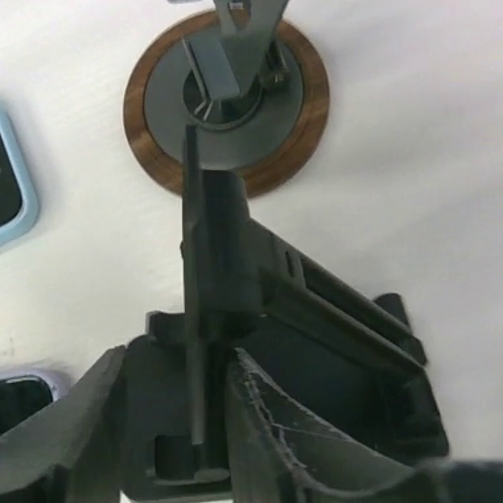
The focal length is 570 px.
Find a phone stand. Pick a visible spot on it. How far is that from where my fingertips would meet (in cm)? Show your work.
Where the fingertips would meet: at (175, 359), depth: about 15.0 cm
Phone stand: at (229, 78), depth: about 19.2 cm
Forward = object depth - fingertip depth = 19.2 - 15.0 = 4.2 cm
Right of the fingertips: about 1.7 cm
Down from the fingertips: about -9.0 cm
Distance = sqrt(forward^2 + right^2 + down^2) = sqrt(4.2^2 + 1.7^2 + (-9.0)^2) = 10.1 cm
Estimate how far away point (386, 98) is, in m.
0.25
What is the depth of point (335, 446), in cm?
8.3
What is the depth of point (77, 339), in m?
0.26
